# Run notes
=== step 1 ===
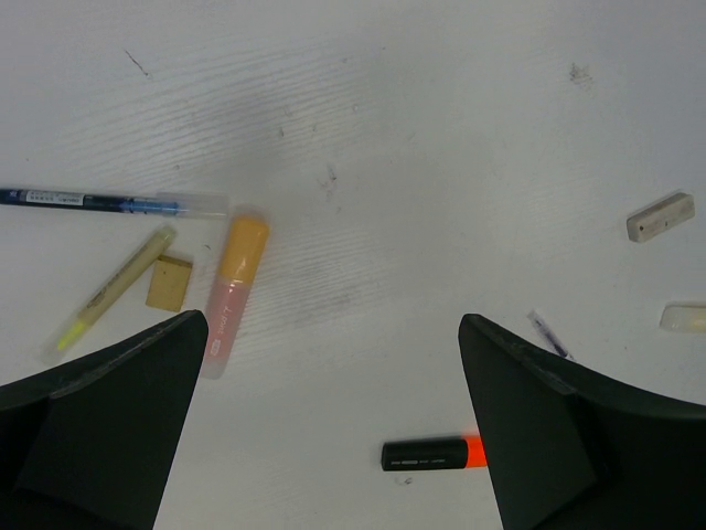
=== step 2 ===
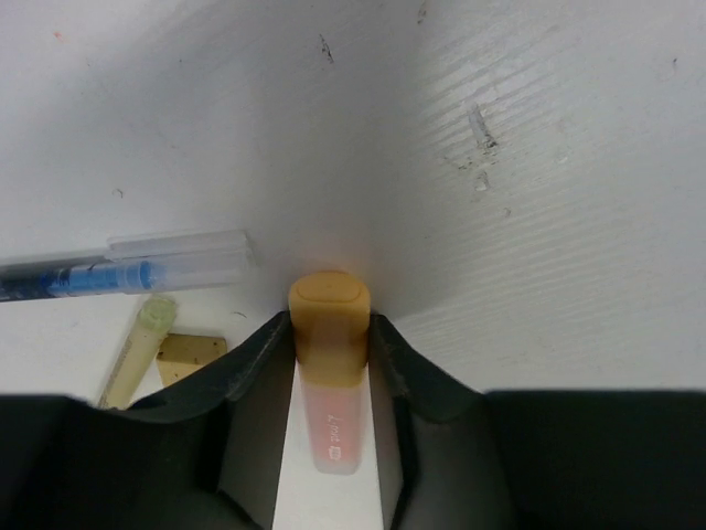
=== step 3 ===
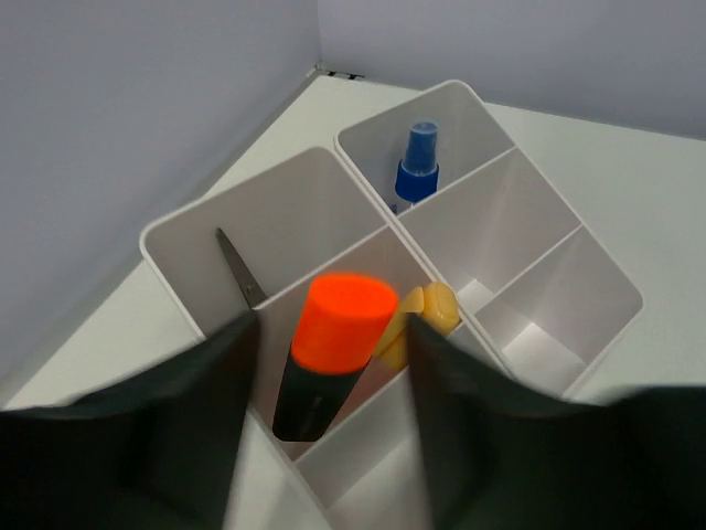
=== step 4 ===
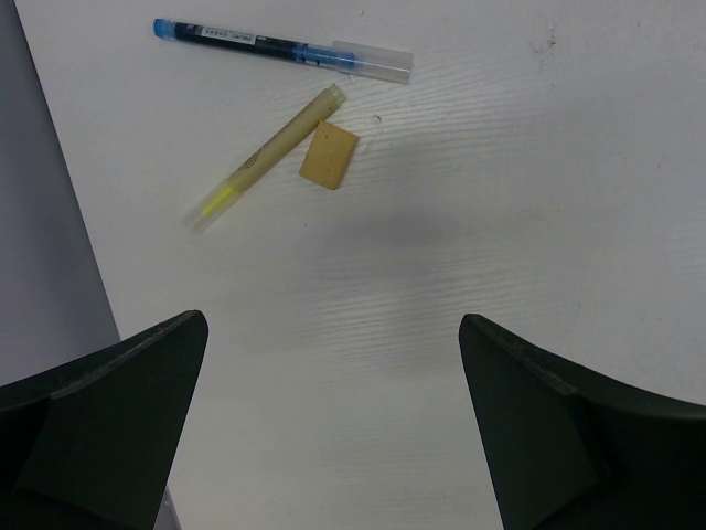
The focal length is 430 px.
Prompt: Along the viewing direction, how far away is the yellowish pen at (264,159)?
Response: around 24.2 cm

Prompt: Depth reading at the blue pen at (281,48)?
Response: around 22.7 cm

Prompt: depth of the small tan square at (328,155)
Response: around 23.4 cm

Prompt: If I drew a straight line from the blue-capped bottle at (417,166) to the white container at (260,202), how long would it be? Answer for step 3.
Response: around 8.2 cm

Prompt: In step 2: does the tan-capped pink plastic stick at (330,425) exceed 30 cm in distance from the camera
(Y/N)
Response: N

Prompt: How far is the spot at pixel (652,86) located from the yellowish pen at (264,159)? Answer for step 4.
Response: around 20.7 cm

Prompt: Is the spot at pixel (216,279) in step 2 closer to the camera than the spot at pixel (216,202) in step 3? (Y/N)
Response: Y

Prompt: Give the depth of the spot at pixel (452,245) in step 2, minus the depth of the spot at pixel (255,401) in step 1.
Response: -20.2 cm

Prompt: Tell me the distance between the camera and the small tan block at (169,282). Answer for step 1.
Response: around 27.7 cm

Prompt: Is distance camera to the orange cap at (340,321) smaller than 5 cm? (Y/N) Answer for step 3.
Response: N

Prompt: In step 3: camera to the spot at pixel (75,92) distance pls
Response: around 28.1 cm

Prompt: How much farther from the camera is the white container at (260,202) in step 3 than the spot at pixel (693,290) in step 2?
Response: 6.6 cm

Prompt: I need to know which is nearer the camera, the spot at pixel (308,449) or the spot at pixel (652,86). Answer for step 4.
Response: the spot at pixel (652,86)

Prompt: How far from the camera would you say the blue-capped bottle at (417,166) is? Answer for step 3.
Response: around 22.0 cm

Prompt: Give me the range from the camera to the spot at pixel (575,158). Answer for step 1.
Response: around 32.5 cm

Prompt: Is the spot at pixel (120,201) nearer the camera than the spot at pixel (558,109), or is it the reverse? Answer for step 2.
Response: the spot at pixel (558,109)

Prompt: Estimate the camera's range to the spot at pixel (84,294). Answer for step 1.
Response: around 27.8 cm

